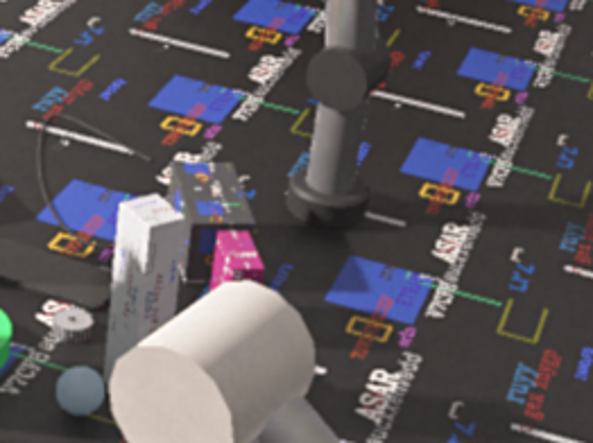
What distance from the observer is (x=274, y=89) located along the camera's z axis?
6.931 ft

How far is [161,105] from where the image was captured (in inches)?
79.81

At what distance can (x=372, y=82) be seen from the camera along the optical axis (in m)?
1.736

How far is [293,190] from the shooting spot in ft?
5.956

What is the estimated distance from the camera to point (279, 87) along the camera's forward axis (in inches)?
83.48
